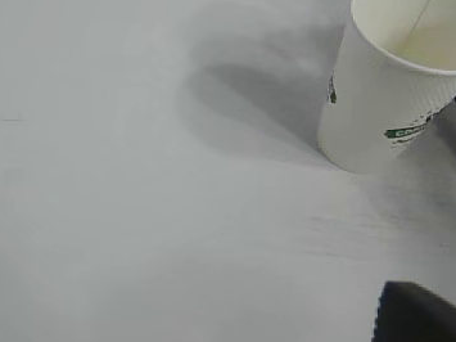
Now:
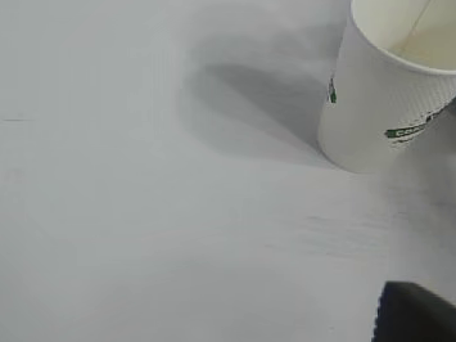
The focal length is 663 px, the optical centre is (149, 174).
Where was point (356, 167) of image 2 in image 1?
[355, 168]
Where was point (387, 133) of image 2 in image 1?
[387, 133]
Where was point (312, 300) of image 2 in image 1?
[312, 300]
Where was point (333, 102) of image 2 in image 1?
[333, 102]
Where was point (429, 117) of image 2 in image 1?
[429, 117]
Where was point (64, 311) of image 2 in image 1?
[64, 312]
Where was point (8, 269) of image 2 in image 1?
[7, 269]
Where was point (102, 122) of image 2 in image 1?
[101, 122]
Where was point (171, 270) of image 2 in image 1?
[171, 270]
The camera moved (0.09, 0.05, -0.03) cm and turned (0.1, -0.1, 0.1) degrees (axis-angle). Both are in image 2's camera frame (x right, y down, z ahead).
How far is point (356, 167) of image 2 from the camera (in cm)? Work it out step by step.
Match in image 1: (355, 168)
Lens distortion: small
Corrected for the turn = (355, 168) rotated by (-0.1, 0.1, -0.1) degrees = (356, 169)
Disparity in y = 169 - 167 = 2 px, too small to triangulate
Depth: about 47.6 cm
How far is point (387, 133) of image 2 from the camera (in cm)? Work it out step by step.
Match in image 1: (387, 133)
Lens distortion: small
Corrected for the turn = (387, 133) rotated by (-0.1, 0.1, -0.1) degrees = (388, 134)
Disparity in x = 388 - 387 = 1 px, too small to triangulate
Depth: about 43.3 cm
